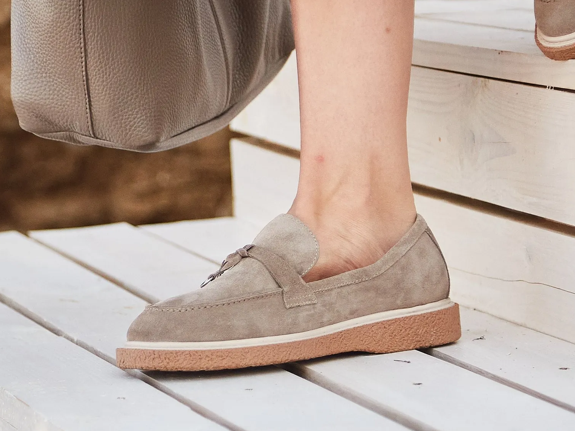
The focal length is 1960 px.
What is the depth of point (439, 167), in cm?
167.6
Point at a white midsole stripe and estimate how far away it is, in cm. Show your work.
Position in the image: (297, 336)
Edge pixels: (123, 347), (451, 304)
Span in the image = √((451 - 123)² + (347 - 304)²) = 331 px
True span ≈ 24.3 cm
Depth = focal length · true span / span in the image = 1960 · 24.3 / 331 = 143.9 cm
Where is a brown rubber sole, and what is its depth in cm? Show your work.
Position in the image: (298, 346)
Edge pixels: (116, 363), (460, 326)
Span in the image = √((460 - 116)² + (363 - 326)²) = 346 px
True span ≈ 25.4 cm
Depth = focal length · true span / span in the image = 1960 · 25.4 / 346 = 143.9 cm
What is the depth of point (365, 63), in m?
1.460
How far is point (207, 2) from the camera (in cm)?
167.9
